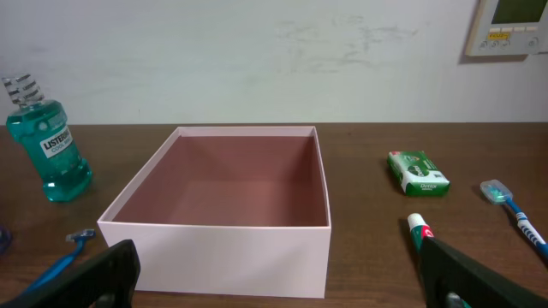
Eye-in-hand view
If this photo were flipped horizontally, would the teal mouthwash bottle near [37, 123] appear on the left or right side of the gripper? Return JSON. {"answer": "right"}
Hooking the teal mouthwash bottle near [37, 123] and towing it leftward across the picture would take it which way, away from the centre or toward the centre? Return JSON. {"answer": "away from the centre"}
